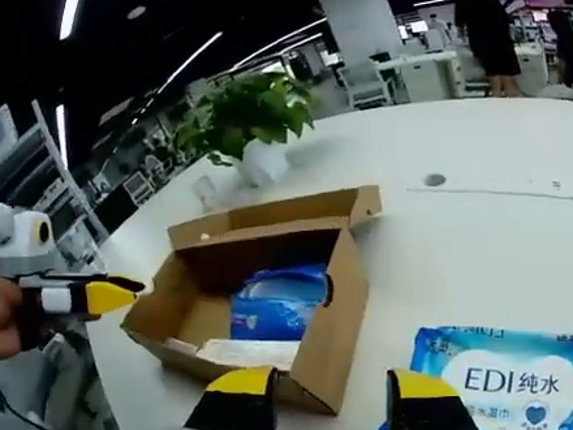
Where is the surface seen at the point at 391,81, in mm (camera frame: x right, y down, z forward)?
(1171, -1625, 2841)

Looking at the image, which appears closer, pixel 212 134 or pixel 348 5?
pixel 212 134

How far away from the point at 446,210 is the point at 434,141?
279 millimetres

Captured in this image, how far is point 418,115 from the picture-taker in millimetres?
750

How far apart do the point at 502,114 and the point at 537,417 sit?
749 millimetres

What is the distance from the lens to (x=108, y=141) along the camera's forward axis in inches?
199.12

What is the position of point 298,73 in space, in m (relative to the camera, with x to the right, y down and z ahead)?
(0.161, -3.053, 5.403)

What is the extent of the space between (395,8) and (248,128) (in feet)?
18.80

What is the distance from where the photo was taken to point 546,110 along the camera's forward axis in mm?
470

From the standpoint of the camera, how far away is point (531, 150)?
0.36m

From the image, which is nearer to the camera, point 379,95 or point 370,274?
point 370,274

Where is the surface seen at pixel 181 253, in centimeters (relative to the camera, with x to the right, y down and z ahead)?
(-16.6, 5.7, 41.0)

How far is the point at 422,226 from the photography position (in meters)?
0.34

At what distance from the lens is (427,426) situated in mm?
54

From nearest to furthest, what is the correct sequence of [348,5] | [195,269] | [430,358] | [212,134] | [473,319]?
[430,358]
[473,319]
[195,269]
[212,134]
[348,5]

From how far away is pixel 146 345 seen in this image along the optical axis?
0.990 feet

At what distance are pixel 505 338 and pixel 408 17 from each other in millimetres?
6060

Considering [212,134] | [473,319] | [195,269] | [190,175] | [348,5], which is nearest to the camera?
[473,319]

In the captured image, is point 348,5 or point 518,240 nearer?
point 518,240

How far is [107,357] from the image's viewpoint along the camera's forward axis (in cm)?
41.7

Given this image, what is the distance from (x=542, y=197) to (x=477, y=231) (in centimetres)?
13.2

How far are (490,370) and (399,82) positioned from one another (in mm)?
3383

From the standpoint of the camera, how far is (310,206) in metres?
0.45
